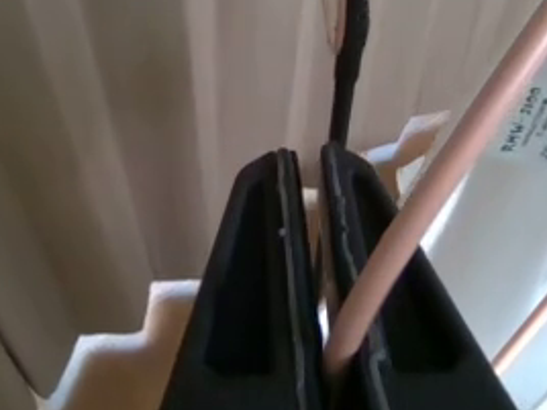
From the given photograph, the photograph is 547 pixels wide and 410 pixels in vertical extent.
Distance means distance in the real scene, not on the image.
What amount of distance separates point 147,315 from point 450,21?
748 mm

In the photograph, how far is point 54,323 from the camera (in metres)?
1.043

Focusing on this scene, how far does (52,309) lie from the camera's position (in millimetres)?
1018

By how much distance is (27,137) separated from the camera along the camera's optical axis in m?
0.783

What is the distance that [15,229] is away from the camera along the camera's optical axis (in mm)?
861

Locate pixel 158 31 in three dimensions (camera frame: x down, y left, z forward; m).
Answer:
(-0.212, 0.140, 0.801)

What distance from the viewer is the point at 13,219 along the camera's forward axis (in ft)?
2.782

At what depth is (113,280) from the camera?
1069mm

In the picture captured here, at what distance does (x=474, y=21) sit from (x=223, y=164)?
52.3 centimetres

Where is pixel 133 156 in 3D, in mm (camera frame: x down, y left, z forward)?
(-69, 195, 917)

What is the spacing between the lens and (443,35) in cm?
114.0

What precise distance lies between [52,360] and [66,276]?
0.209m

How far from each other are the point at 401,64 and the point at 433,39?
7.7cm

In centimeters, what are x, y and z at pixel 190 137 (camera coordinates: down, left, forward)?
(-9.9, 12.1, 96.5)

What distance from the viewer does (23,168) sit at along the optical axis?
2.651 feet

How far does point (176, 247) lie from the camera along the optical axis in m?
1.122

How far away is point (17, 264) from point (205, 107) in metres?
0.341
